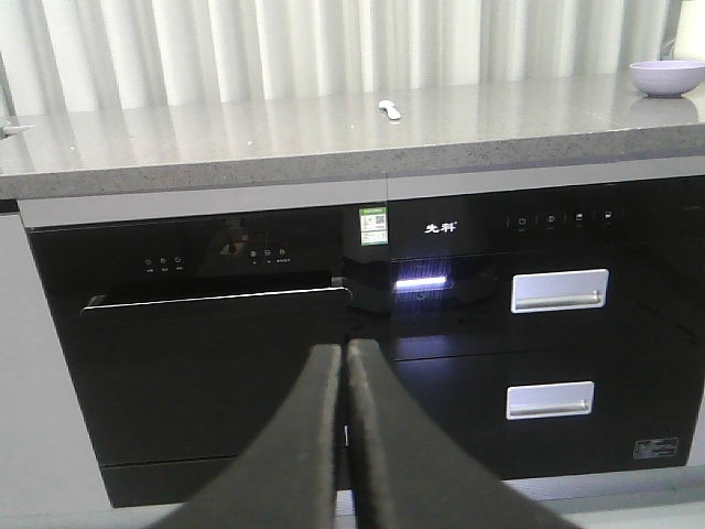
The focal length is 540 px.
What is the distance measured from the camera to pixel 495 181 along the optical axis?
2.885ft

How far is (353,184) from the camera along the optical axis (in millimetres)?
877

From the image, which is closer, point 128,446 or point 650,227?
point 650,227

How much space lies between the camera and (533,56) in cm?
143.1

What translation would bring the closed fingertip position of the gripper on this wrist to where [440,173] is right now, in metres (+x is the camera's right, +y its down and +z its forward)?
(0.160, -0.140, 0.750)

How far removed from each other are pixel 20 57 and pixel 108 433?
978 millimetres

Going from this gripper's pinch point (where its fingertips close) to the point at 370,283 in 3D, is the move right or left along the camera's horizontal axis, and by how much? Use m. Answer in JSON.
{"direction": "right", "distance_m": 0.055}

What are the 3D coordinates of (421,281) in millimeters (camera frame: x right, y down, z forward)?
(143, 68, 952)

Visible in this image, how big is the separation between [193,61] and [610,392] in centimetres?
124.2

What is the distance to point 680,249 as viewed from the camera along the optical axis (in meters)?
0.94

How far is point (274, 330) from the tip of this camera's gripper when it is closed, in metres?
0.87

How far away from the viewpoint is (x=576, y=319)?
3.245 feet

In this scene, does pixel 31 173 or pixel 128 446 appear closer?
pixel 31 173

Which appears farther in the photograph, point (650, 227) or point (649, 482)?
point (649, 482)

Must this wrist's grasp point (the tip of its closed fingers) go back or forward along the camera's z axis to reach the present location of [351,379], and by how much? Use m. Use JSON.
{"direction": "back", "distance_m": 0.018}

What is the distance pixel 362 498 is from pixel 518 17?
148.3cm

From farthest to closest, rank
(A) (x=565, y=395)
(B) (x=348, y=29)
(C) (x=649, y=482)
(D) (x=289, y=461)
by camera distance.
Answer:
(B) (x=348, y=29) → (C) (x=649, y=482) → (A) (x=565, y=395) → (D) (x=289, y=461)

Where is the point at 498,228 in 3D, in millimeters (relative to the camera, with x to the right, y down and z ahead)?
(266, -23, 917)

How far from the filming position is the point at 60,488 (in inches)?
43.19

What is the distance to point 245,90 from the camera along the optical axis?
4.829ft

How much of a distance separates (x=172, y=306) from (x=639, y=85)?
95.9 cm

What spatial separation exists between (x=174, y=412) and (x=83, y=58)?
3.096 feet

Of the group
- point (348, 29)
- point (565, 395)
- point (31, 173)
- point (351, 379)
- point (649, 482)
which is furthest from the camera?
point (348, 29)

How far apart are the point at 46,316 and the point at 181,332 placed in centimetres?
22.5

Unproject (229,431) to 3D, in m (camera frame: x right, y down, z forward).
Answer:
(-0.210, 0.363, 1.059)

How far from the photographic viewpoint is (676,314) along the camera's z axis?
989 mm

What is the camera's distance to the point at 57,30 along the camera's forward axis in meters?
1.37
